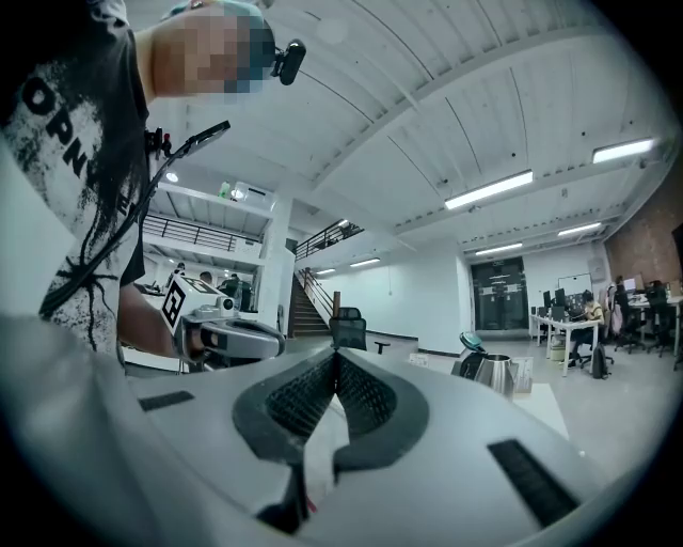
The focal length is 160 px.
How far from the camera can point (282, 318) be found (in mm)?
3579

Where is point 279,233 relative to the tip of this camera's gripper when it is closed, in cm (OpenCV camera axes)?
(-71.5, -47.1, 168.9)

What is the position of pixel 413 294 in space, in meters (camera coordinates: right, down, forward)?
(1.985, 0.690, 4.105)

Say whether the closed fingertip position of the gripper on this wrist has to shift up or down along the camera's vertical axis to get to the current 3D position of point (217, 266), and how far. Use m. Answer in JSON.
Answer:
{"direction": "up", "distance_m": 0.078}

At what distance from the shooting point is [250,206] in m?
1.207

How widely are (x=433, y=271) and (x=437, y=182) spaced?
7.953 ft

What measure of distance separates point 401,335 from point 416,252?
2372 millimetres

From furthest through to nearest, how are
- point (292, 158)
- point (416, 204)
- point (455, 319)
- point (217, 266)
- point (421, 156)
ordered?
point (455, 319) → point (416, 204) → point (292, 158) → point (421, 156) → point (217, 266)

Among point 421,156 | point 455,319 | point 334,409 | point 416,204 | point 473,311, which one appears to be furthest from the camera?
point 473,311

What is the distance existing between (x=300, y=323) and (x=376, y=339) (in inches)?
87.72

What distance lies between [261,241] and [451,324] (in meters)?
4.114

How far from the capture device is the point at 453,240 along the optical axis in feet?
11.474

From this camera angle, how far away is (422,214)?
286.1 cm

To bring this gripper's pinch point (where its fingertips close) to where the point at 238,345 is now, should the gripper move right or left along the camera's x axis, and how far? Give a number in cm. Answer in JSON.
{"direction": "left", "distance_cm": 10.4}

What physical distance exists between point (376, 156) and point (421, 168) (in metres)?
0.636

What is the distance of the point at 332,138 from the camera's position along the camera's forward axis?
154.9 cm

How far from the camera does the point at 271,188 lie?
2018 millimetres

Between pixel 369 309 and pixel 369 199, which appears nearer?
pixel 369 199

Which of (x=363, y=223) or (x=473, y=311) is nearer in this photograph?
(x=363, y=223)

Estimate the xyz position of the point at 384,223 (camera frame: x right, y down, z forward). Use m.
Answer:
(0.943, -0.963, 3.284)

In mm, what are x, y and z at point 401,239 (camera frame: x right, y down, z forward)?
(1475, -700, 3682)

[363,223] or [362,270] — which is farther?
[362,270]

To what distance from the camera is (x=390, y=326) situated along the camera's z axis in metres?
4.496

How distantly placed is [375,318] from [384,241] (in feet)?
8.228

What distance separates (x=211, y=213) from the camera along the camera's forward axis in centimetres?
123.0

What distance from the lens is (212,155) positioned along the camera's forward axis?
1532 millimetres

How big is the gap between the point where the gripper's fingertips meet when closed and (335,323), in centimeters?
197.4
